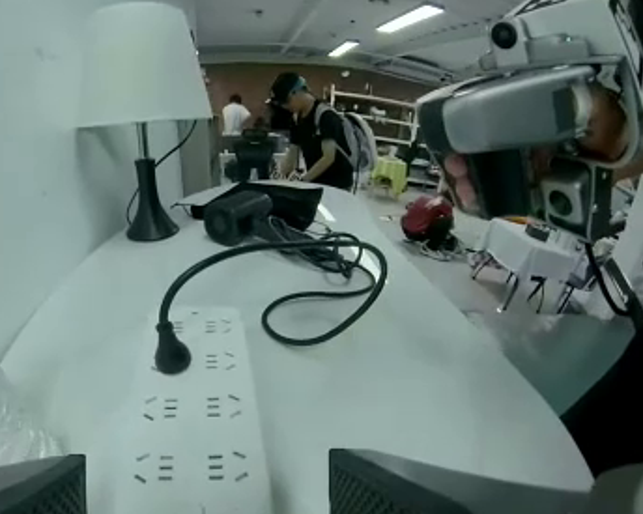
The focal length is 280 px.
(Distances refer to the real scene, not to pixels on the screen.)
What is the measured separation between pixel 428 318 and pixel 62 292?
0.474 m

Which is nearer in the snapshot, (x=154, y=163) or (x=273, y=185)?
(x=154, y=163)

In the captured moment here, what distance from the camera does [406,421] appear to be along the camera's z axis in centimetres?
21.5

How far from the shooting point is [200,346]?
0.669 ft

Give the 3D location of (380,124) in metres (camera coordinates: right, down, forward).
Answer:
(1.056, -2.213, 4.960)

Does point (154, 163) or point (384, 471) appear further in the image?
point (154, 163)

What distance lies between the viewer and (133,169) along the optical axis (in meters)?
0.571

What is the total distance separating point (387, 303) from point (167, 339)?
278mm

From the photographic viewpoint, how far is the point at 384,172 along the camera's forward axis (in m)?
4.623

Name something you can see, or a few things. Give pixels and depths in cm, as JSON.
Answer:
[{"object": "white plastic power strip", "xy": [199, 404], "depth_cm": 15.7}, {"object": "black plug", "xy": [171, 352], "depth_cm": 16.9}, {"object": "black hair dryer", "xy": [242, 212], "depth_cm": 42.9}]

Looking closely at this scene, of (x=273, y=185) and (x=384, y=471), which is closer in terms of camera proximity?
(x=384, y=471)

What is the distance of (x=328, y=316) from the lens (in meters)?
0.321

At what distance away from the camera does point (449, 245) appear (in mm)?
3193

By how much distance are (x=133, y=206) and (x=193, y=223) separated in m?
0.134

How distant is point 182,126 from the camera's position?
3.645 ft

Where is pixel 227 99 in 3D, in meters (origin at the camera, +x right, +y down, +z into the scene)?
(-1.459, -2.857, 4.726)

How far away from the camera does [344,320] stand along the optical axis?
304 mm

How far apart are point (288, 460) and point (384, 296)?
10.22 inches
